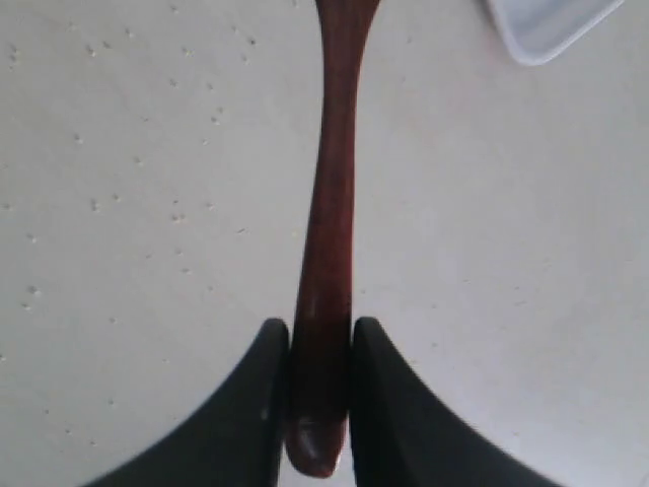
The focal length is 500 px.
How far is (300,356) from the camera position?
0.106 m

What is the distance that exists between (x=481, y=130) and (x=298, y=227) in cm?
13.5

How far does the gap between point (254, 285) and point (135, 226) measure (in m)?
0.069

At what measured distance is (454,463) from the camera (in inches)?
2.55

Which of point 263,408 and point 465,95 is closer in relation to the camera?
point 263,408

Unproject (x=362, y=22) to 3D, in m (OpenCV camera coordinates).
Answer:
(0.010, -0.048, 0.120)

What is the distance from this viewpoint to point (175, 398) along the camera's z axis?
26.4cm

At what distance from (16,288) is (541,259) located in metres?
0.329

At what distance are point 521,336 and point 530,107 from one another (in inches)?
6.62

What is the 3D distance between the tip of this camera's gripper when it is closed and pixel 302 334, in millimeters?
16

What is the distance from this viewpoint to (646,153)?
15.51 inches

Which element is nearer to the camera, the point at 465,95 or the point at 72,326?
the point at 72,326

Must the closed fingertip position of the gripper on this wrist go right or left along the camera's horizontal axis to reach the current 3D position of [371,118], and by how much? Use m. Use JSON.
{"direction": "right", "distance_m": 0.028}

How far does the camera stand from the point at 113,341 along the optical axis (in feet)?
0.800

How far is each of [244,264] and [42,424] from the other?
0.119m

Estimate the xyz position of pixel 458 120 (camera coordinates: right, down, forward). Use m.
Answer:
(0.084, -0.062, 0.308)

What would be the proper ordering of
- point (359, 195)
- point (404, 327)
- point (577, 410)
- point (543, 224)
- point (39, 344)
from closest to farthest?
point (39, 344)
point (359, 195)
point (404, 327)
point (543, 224)
point (577, 410)

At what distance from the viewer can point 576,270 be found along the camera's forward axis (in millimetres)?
388

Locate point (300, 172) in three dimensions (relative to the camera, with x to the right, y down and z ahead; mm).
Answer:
(-12, -26, 269)

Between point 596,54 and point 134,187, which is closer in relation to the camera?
point 134,187

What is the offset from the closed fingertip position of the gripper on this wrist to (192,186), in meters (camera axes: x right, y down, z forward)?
(-0.063, -0.049, 0.125)

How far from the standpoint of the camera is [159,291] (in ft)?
0.817

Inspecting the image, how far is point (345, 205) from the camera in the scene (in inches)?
4.42

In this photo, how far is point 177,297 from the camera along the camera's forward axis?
25.3cm

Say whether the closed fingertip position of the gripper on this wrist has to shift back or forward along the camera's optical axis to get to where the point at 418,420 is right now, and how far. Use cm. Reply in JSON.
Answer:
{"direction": "back", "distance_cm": 4.4}

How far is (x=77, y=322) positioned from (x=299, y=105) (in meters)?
0.150

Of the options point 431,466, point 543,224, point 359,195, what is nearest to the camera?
point 431,466
